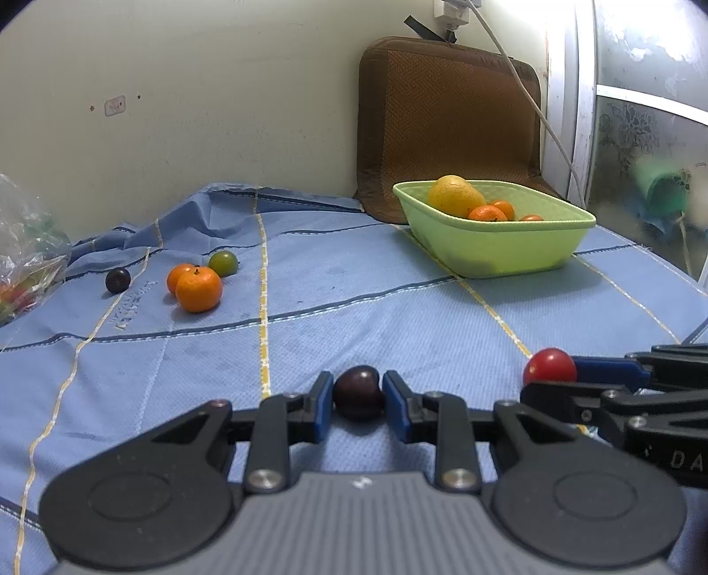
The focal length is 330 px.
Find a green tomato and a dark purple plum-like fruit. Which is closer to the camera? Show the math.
Green tomato: pixel (222, 263), depth: about 27.2 cm
Dark purple plum-like fruit: pixel (359, 392), depth: about 14.4 cm
Compare the depths: 14.4 < 27.2
Closer: dark purple plum-like fruit
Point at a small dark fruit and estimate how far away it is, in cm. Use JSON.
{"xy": [118, 280], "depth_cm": 26.7}
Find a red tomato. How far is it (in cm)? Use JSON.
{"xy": [550, 364], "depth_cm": 14.3}
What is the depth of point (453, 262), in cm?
26.9
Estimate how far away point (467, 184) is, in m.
0.322
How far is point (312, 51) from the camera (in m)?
0.357
